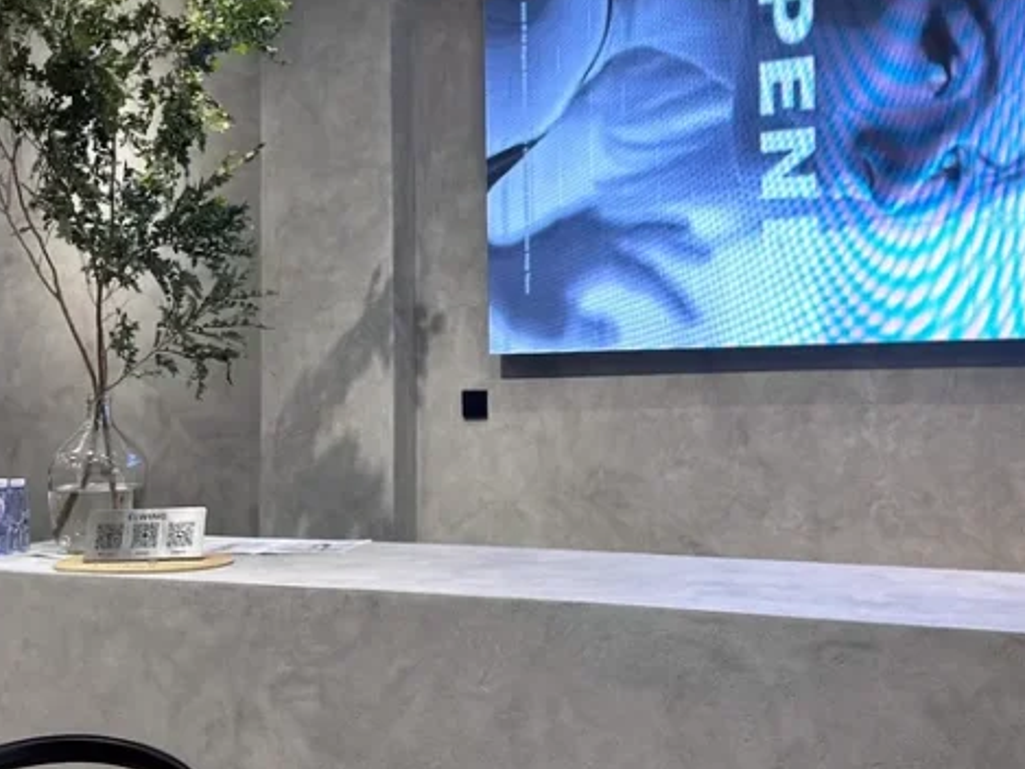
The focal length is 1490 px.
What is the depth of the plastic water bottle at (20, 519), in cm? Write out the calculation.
Edges: (19, 477), (19, 552)
Actual span ≈ 17.9 cm
Span in the image = 552 - 477 = 75 px
Depth = focal length * actual span / span in the image = 1490 * 17.9 / 75 = 355.6 cm
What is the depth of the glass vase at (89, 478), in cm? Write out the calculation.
Edges: (51, 529), (141, 453)
Actual span ≈ 27.6 cm
Span in the image = sqrt((141 - 51)^2 + (529 - 453)^2) = 118 px
Depth = focal length * actual span / span in the image = 1490 * 27.6 / 118 = 348.5 cm
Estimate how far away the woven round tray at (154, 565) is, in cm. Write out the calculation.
Edges: (54, 566), (233, 562)
Actual span ≈ 38.0 cm
Span in the image = sqrt((233 - 54)^2 + (566 - 562)^2) = 179 px
Depth = focal length * actual span / span in the image = 1490 * 38.0 / 179 = 316.3 cm
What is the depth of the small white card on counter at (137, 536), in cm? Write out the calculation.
Edges: (87, 536), (205, 533)
Actual span ≈ 25.3 cm
Span in the image = sqrt((205 - 87)^2 + (536 - 533)^2) = 118 px
Depth = focal length * actual span / span in the image = 1490 * 25.3 / 118 = 319.5 cm
